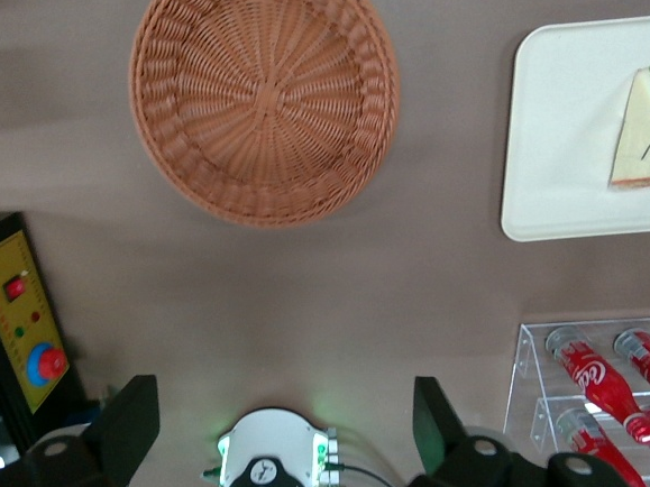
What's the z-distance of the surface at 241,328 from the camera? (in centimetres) 65.9
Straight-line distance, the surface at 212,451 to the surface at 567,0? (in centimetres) 84.0
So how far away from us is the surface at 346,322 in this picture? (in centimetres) 65.6
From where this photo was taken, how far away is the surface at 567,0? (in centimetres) 48.5
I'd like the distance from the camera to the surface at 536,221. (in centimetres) 59.2
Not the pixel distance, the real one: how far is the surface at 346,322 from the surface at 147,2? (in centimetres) 48.3
